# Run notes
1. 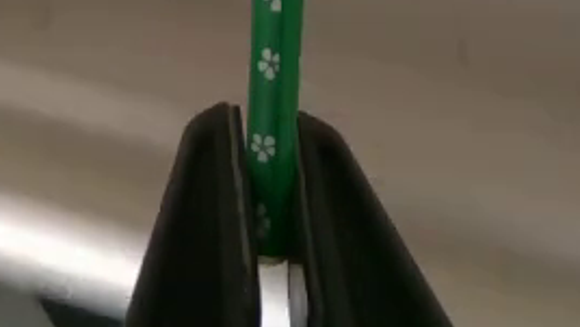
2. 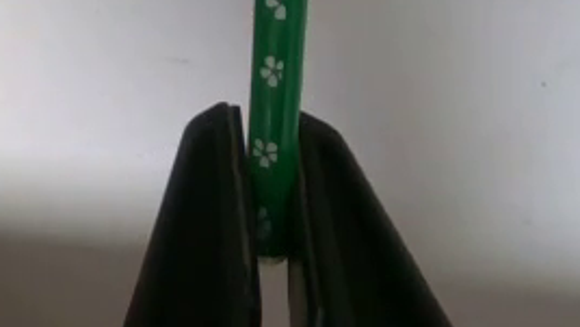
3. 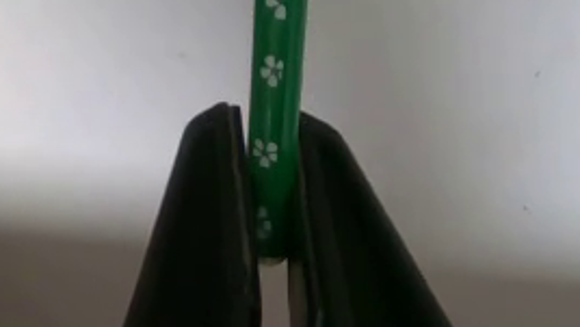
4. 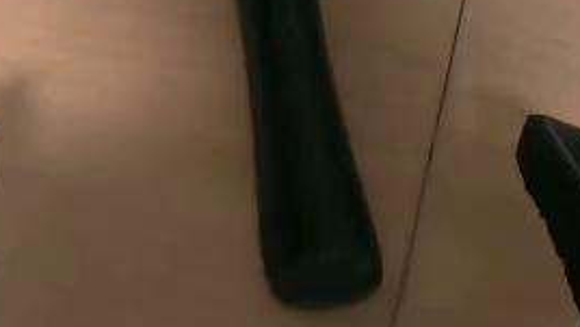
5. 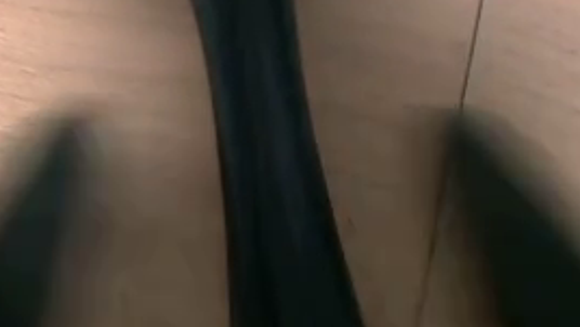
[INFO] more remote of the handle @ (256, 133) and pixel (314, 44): pixel (314, 44)
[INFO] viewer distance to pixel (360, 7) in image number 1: 30.5 cm
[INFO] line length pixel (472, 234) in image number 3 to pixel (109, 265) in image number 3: 11.1 cm
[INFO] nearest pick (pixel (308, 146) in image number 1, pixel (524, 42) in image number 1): pixel (308, 146) in image number 1
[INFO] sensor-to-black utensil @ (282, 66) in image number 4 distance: 13.0 cm
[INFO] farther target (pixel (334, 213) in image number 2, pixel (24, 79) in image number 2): pixel (24, 79) in image number 2
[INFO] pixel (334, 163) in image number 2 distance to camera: 11.2 cm
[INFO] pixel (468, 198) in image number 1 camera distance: 22.2 cm
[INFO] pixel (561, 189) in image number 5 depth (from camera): 13.8 cm
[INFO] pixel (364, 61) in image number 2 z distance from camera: 18.1 cm
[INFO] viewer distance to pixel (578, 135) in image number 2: 19.4 cm
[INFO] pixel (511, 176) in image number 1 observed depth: 24.1 cm
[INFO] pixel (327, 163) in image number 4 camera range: 12.9 cm
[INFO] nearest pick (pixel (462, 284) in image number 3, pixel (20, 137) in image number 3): pixel (20, 137) in image number 3
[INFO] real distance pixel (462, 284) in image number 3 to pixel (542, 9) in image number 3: 9.0 cm
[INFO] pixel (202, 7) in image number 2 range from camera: 17.2 cm
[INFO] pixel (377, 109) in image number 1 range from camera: 26.5 cm
